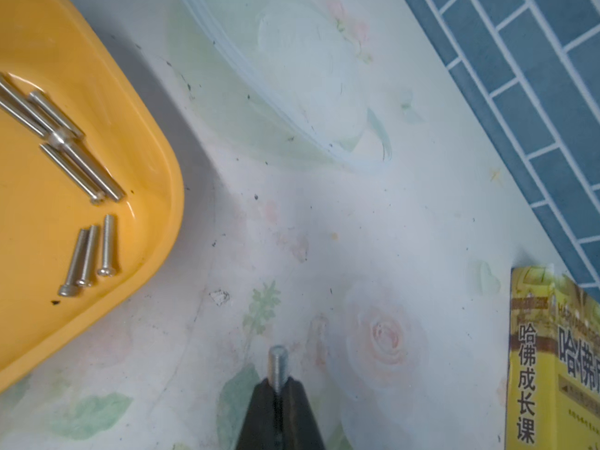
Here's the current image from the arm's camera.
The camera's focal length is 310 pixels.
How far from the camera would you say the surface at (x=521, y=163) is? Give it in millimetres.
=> Roughly 464 mm
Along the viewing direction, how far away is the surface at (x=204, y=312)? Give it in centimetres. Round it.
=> Roughly 20 cm
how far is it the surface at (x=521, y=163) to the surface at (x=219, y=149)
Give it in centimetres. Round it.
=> Roughly 44 cm
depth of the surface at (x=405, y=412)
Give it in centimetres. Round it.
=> Roughly 26 cm
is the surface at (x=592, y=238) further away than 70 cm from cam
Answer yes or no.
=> No
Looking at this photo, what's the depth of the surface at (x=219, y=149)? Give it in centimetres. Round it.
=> Roughly 23 cm
